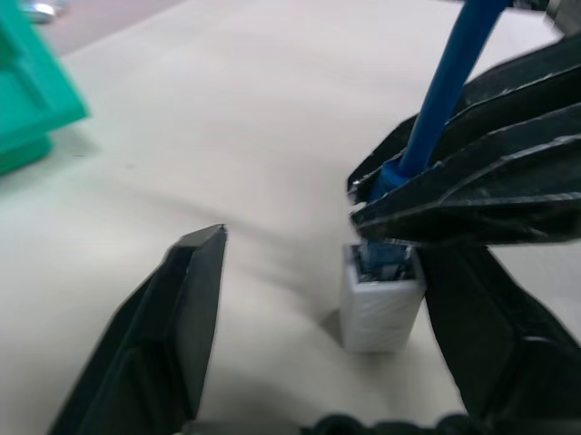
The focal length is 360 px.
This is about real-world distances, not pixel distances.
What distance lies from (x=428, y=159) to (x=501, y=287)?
28 mm

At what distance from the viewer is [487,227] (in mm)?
63

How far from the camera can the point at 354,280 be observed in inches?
3.77

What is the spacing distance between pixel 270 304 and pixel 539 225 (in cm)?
8.7

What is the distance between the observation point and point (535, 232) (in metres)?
0.063

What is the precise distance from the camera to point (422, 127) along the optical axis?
0.065 meters

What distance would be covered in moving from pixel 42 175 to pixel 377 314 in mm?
166

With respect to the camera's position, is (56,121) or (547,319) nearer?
(547,319)

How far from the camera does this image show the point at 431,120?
0.063 m

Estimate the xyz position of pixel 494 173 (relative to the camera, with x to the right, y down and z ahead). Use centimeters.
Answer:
(3.5, -0.8, 6.1)

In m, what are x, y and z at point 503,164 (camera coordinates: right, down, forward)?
(0.037, -0.009, 0.061)

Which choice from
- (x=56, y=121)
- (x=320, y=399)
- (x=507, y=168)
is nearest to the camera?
(x=507, y=168)

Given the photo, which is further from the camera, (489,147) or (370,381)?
(370,381)

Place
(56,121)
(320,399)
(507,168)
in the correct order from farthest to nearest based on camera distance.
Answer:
1. (56,121)
2. (320,399)
3. (507,168)

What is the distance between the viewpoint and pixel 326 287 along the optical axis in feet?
0.439

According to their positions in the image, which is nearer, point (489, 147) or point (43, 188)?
point (489, 147)

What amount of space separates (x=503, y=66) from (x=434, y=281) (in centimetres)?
5.2

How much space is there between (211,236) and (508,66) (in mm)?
78

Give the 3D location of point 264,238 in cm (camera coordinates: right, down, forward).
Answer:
(-1.1, 0.8, 14.8)

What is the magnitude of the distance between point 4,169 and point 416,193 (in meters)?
0.189

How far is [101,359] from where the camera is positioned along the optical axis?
61mm

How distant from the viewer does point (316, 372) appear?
0.361ft

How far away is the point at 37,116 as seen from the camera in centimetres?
15.4
